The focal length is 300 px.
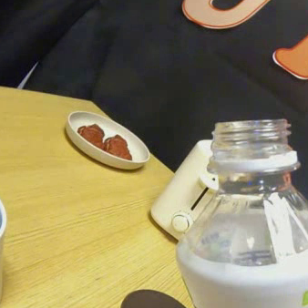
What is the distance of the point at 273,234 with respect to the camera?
7.4 cm

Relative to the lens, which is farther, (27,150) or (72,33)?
(72,33)

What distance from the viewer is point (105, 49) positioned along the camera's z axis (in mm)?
919

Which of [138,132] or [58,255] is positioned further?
[138,132]

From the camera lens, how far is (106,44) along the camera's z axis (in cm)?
92.1

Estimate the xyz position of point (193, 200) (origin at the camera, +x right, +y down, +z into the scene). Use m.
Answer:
(0.054, 0.073, 0.407)

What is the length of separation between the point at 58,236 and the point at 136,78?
24.41 inches

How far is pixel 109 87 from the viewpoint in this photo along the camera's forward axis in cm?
89.7

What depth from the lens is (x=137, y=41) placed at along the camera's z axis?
86.3cm

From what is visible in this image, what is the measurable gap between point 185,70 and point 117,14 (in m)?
0.41

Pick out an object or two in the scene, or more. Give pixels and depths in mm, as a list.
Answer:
- bench (61, 247): 326 mm
- table (43, 302): 242 mm

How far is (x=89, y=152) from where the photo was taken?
0.55m

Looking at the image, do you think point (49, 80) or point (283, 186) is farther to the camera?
point (49, 80)

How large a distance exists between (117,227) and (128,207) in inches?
2.51

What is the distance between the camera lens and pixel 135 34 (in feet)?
2.86

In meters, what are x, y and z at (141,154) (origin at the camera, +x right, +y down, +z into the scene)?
(-0.028, 0.000, 0.666)

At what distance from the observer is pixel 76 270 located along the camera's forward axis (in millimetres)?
301

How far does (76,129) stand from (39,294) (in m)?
0.45
